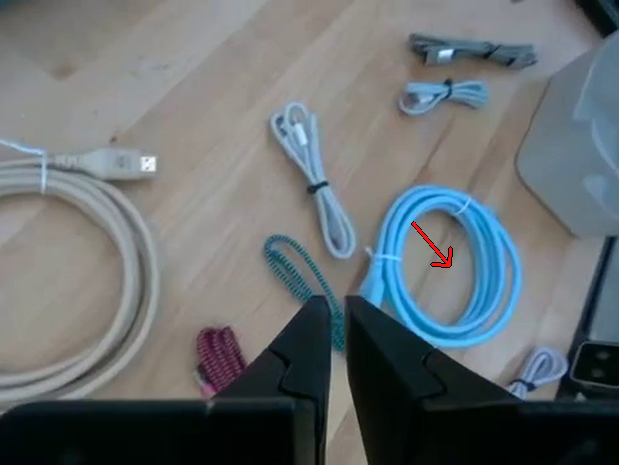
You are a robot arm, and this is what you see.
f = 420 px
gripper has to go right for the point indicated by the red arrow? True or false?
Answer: True
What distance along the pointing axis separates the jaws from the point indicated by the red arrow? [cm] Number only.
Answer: 23
